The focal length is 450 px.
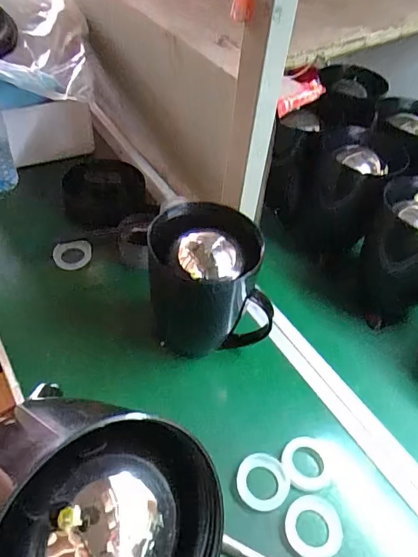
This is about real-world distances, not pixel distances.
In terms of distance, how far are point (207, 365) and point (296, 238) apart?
0.29 meters

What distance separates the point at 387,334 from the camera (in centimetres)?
68.1

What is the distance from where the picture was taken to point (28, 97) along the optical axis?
0.70 metres

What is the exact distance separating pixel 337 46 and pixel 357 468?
562 millimetres

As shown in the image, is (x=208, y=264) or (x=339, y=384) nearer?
(x=208, y=264)

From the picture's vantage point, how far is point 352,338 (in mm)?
704

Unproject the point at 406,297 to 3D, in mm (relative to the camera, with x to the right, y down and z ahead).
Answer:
(290, 28, 657)

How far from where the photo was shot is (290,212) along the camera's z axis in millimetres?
781

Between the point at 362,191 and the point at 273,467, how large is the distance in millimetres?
429

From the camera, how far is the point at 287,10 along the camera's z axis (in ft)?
1.35

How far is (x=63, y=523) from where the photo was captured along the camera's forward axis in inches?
8.48

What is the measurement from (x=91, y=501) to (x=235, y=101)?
0.65 m

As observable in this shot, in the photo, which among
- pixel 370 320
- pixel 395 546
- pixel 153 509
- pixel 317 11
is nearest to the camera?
pixel 153 509

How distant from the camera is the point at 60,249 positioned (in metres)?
0.69

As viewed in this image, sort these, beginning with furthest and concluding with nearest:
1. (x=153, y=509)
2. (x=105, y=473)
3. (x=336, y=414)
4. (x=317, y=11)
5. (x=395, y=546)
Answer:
(x=317, y=11), (x=336, y=414), (x=395, y=546), (x=153, y=509), (x=105, y=473)

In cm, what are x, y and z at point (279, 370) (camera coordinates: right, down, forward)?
(9.6, 12.5, 60.5)

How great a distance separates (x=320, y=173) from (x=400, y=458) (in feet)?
1.44

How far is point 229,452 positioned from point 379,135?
586mm

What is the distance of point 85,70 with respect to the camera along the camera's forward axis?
73.6 cm

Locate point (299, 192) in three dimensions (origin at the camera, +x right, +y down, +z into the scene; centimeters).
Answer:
(15.5, -14.6, 76.4)

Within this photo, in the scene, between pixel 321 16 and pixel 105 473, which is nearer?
pixel 105 473

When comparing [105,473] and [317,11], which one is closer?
[105,473]

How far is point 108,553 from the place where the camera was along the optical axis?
0.801 ft
